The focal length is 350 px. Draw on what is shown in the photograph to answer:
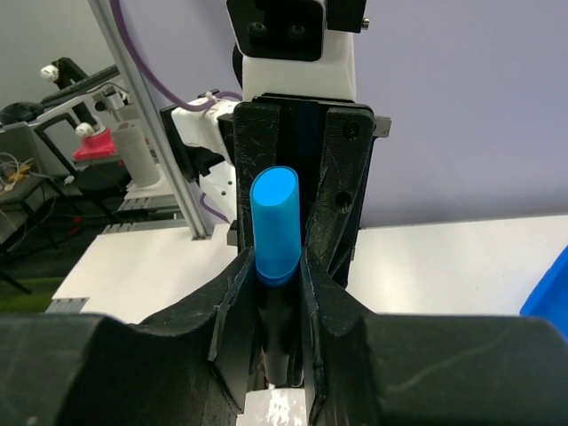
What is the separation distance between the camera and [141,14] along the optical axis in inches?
23.24

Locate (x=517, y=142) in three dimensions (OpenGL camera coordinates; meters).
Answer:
(0.440, 0.132, -0.671)

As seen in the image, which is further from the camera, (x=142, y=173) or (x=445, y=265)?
(x=142, y=173)

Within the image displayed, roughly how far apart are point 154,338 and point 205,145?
438 mm

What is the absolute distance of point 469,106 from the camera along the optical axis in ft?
2.079

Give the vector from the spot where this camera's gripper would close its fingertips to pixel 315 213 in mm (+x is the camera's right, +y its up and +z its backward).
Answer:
(17, 18, -12)

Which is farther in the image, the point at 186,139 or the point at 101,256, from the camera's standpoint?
the point at 101,256

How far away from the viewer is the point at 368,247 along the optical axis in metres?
0.725

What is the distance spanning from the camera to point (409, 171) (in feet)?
2.377

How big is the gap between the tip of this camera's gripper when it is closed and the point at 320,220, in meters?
0.026

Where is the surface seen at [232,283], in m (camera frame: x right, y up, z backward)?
(-0.017, -0.021, -0.099)

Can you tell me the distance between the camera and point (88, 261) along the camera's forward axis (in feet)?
2.751

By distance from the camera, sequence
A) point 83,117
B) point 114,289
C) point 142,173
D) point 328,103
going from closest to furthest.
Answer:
1. point 328,103
2. point 114,289
3. point 142,173
4. point 83,117

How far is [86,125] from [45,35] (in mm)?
1046

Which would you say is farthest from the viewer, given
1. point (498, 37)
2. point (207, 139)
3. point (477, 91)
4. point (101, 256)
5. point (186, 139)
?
point (101, 256)

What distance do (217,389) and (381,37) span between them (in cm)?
62.0

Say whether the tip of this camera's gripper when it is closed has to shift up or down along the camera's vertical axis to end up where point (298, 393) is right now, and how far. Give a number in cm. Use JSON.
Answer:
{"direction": "down", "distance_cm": 24.8}

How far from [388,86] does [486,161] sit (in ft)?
0.874

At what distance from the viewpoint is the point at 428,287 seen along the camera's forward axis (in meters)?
0.620

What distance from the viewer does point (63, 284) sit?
2.579 feet

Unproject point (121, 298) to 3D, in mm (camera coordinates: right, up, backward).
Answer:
(-355, -184, -719)

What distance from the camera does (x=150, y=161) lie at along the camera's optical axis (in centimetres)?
107.5

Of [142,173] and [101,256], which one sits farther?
[142,173]

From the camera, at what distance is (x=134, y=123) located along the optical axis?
99.5 centimetres

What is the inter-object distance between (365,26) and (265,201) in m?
0.107

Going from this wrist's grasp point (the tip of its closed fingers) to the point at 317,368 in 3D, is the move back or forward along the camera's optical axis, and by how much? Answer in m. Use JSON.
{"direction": "back", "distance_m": 0.099}

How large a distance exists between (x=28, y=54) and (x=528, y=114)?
248.8 centimetres
